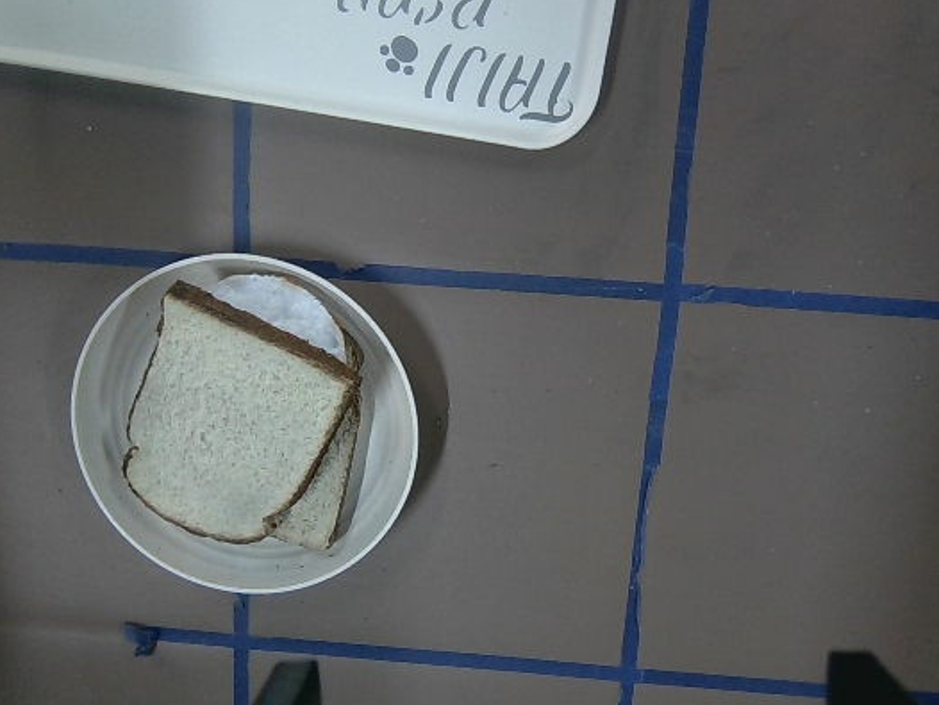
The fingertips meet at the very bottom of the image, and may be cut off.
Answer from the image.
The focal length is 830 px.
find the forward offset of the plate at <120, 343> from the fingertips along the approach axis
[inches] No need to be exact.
13

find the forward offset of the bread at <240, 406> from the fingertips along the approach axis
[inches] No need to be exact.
11

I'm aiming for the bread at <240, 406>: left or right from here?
left

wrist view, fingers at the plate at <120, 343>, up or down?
up

